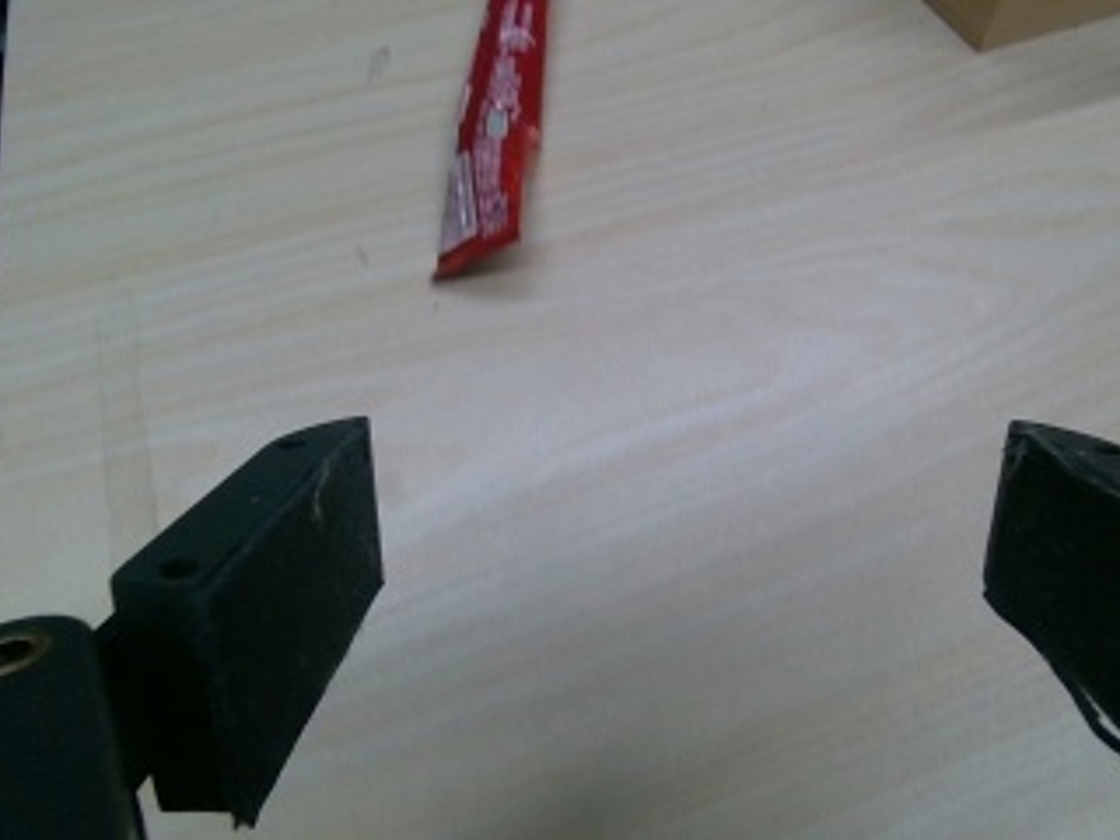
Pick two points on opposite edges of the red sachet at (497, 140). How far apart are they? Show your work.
True size ≈ 2.1 cm
Edge pixels: (459, 133), (538, 148)
Size in the image = √((538 - 459)² + (148 - 133)²) = 80 px
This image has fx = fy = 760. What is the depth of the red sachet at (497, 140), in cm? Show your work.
Depth = focal length · true size / size in the image = 760 · 2.1 / 80 = 19.9 cm
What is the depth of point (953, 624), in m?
0.143
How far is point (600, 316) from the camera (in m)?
0.181
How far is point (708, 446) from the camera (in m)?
0.163
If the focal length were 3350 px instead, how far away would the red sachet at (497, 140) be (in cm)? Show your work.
Depth = focal length · true size / size in the image = 3350 · 2.1 / 80 = 87.9 cm
